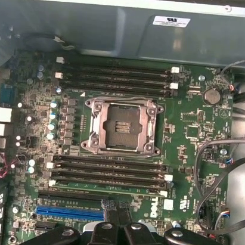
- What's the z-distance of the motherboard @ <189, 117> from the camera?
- 31.6 centimetres
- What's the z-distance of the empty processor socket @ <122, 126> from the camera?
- 30.8 centimetres
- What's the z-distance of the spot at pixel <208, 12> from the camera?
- 17.2 centimetres
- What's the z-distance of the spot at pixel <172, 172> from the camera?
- 31.0 centimetres
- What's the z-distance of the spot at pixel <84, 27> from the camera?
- 23.1 centimetres
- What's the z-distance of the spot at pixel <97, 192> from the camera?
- 30.6 centimetres
